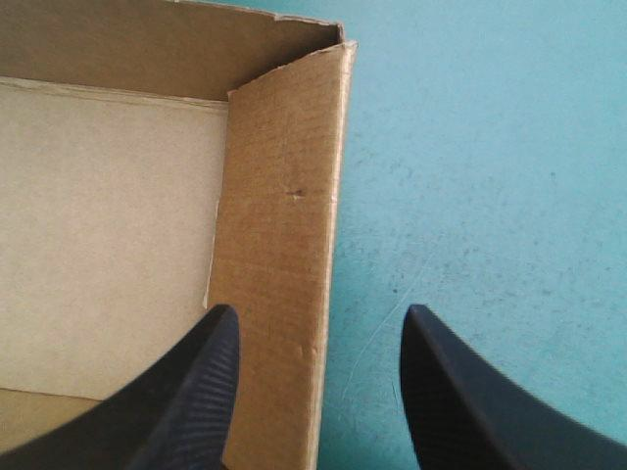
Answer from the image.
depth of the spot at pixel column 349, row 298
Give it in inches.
10.9

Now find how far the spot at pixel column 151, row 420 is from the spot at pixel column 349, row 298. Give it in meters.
0.212

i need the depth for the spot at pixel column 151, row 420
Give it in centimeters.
7.1

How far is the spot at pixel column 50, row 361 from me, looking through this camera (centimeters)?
27.2

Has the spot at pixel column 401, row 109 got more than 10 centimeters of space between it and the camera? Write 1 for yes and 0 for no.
1

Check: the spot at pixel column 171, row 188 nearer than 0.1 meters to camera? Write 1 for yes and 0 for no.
0

